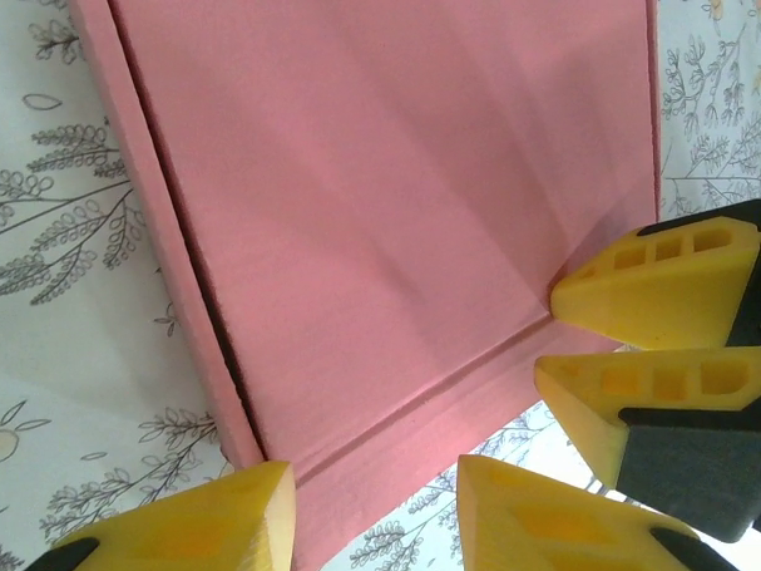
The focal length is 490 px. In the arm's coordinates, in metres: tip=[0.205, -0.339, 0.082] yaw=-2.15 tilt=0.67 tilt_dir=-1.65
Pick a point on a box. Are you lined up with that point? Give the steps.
Box: at (372, 181)
Spot straight below the gripper: (292, 422)
Error right in the picture ~ 0.027 m
Error up in the picture ~ 0.061 m
Picture right, in the arm's axes = (cos(yaw), sin(yaw)) = (cos(-2.15), sin(-2.15)) = (-0.547, -0.837)
Picture up, in the arm's axes = (-sin(yaw), cos(yaw)) = (0.837, -0.547)
Move = error right * picture right + error up * picture up = 0.027 * (-0.547, -0.837) + 0.061 * (0.837, -0.547) = (0.036, -0.056) m
Target = tip + move = (0.205, -0.339) + (0.036, -0.056) = (0.241, -0.395) m
Length of the move = sqrt(0.036**2 + (-0.056)**2) = 0.067 m
Lined up (within 0.02 m)? 0.067 >= 0.02, so no
